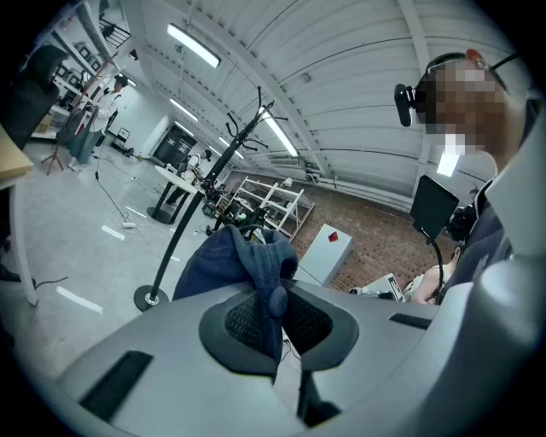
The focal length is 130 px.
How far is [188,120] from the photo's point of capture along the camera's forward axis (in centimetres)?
422.7

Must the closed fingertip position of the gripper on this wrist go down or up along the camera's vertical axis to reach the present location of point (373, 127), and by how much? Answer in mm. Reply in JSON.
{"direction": "up", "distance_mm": 1274}

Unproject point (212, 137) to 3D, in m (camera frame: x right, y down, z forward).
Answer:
(-2.629, -3.410, 4.755)

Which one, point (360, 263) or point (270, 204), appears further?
point (270, 204)

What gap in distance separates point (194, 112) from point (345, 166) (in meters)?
5.312

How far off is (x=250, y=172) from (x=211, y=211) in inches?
93.63

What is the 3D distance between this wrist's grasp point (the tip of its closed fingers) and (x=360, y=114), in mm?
2154

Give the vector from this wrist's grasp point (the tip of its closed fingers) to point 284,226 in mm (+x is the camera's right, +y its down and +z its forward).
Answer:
(292, 204, 3227)

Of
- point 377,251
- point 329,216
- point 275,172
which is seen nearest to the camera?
point 377,251

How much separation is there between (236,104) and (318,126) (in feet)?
6.559

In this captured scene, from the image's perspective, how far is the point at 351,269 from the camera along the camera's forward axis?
2001 mm

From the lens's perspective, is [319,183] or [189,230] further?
[319,183]

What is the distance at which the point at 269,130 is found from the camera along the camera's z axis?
277.5 cm

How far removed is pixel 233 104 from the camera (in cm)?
243.2

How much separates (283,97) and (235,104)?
1.510 metres

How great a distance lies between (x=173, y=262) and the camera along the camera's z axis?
4.097 ft

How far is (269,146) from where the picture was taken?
11.568 feet

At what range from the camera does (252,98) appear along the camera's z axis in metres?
2.001

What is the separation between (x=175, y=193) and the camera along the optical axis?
2.390 meters

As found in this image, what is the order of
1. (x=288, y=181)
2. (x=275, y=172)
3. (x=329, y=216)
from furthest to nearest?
(x=275, y=172) → (x=288, y=181) → (x=329, y=216)

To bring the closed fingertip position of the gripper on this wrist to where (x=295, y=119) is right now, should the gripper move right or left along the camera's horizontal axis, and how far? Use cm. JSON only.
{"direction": "right", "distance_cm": 37.6}

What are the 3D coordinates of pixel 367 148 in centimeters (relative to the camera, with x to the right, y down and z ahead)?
(152.3, -111.3, 166.7)

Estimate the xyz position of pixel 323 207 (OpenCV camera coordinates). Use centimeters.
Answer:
(118.3, -20.9, 288.7)

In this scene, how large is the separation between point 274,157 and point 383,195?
120.87 inches

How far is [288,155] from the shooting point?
3.304 meters

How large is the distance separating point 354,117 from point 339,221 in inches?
74.93
